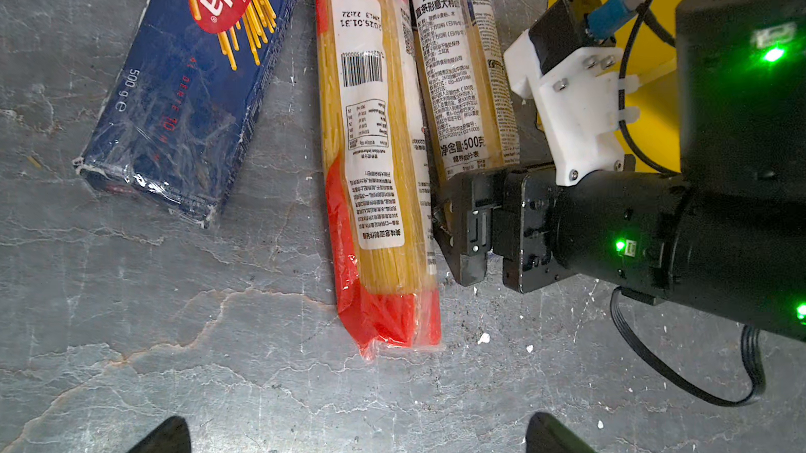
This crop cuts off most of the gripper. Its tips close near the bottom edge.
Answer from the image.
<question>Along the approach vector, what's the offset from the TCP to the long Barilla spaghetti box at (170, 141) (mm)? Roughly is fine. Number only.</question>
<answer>128</answer>
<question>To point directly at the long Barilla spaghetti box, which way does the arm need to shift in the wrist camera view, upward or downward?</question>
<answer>up</answer>
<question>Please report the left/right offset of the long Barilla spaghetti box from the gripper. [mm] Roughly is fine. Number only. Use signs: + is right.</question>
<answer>-99</answer>
